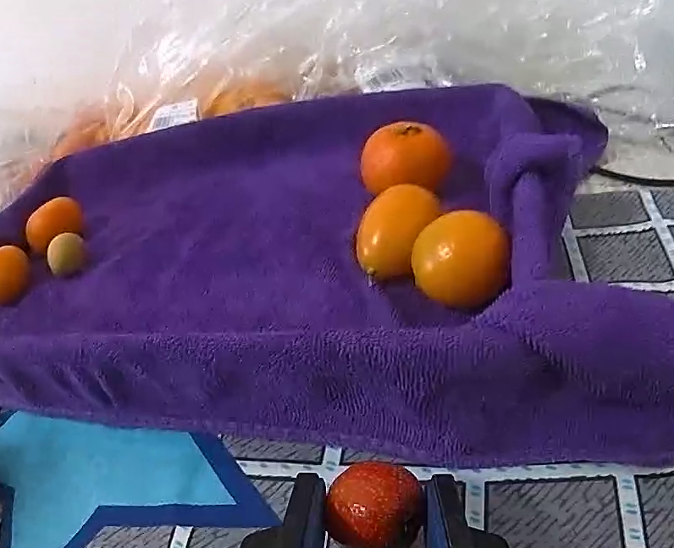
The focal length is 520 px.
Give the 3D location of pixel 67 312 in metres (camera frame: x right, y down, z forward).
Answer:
(-0.138, 0.015, 0.242)

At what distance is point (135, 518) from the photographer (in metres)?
0.145

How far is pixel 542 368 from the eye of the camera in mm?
121

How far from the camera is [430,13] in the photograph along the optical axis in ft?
1.113

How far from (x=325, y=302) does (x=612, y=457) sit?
0.117 m

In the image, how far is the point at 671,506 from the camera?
0.107m

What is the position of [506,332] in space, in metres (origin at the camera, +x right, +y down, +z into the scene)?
(0.042, 0.014, 0.123)

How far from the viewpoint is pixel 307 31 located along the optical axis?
388 millimetres

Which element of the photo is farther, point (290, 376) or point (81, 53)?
point (81, 53)

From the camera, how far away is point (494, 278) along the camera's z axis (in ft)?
0.551

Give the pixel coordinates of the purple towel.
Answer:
(237, 290)

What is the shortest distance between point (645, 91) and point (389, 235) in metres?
0.246

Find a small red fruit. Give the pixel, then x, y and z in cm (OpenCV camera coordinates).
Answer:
[372,510], at (0.7, 4.8, 9.9)

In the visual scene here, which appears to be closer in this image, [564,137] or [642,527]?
[642,527]

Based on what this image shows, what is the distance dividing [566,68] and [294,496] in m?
0.347

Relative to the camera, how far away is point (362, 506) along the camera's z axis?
100 millimetres

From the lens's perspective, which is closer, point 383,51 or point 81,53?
point 383,51

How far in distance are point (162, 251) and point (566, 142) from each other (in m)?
0.199

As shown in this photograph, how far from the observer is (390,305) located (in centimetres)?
18.7
